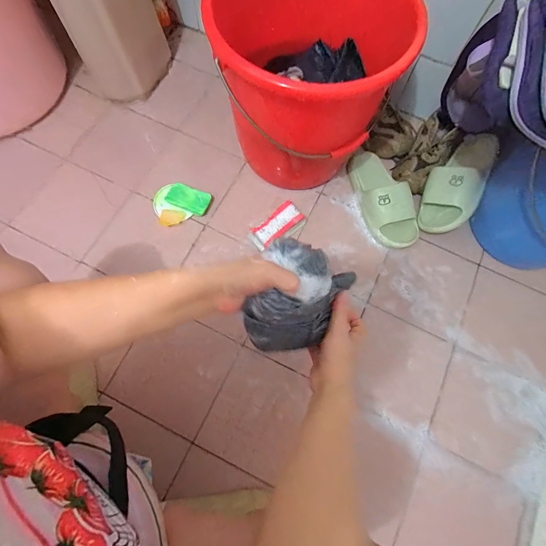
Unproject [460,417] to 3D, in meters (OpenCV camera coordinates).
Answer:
(0.377, 0.290, 0.616)

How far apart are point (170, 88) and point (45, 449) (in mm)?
870

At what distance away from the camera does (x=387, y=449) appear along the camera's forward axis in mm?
574

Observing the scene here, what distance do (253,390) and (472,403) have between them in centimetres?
44.4

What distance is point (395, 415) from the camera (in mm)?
601

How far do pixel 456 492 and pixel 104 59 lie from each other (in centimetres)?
117.8

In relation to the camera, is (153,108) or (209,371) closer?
(209,371)

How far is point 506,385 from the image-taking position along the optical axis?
623mm

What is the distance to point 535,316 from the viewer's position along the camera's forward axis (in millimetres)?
660

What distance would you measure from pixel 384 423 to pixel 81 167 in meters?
0.890

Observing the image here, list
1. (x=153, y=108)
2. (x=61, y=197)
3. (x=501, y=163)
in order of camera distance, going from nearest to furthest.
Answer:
(x=501, y=163) → (x=61, y=197) → (x=153, y=108)

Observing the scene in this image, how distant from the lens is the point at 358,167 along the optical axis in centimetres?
73.5

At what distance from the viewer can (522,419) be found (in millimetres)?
593

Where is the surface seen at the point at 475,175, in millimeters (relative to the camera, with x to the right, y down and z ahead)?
(416, -200, 630)

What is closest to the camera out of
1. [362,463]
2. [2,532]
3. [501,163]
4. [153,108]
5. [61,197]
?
[2,532]

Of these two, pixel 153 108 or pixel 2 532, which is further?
pixel 153 108

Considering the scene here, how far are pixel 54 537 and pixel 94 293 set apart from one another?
190 millimetres

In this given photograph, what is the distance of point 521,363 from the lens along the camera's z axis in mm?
637

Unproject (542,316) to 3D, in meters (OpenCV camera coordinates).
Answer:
(0.578, 0.093, 0.657)

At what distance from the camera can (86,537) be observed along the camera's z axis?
0.585ft

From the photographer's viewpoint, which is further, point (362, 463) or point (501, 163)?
point (501, 163)

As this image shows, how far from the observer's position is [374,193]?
680 mm

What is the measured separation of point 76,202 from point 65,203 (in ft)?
0.082
